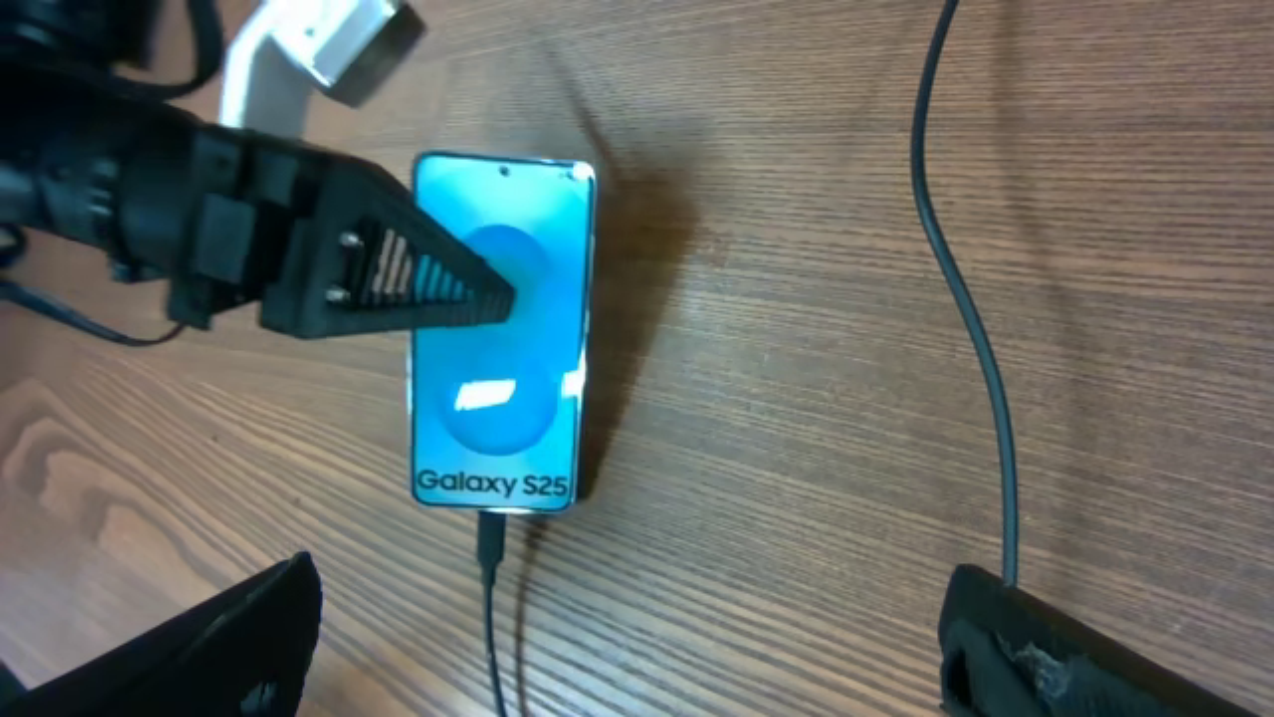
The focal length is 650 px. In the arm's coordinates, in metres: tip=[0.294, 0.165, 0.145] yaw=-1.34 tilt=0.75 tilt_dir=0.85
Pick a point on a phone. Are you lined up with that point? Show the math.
Phone: at (522, 369)
Where the gripper would land if lowered straight down: (837, 517)
Gap right in the image ≈ -0.112 m
Gap up in the image ≈ 0.055 m
Image right, in the arm's axes = (cos(yaw), sin(yaw)) = (cos(-1.34), sin(-1.34)) = (0.229, -0.973)
Image up, in the arm's axes = (-sin(yaw), cos(yaw)) = (0.973, 0.229)
Move = gap right × image right + gap up × image up = -0.112 × (0.229, -0.973) + 0.055 × (0.973, 0.229) = (0.028, 0.122) m
New position = tip + move = (0.294, 0.165) + (0.028, 0.122) = (0.322, 0.287) m
Distance to move = √(0.028² + 0.122²) = 0.125 m
Lined up (within 0.02 m)? 0.125 ≥ 0.02, so no
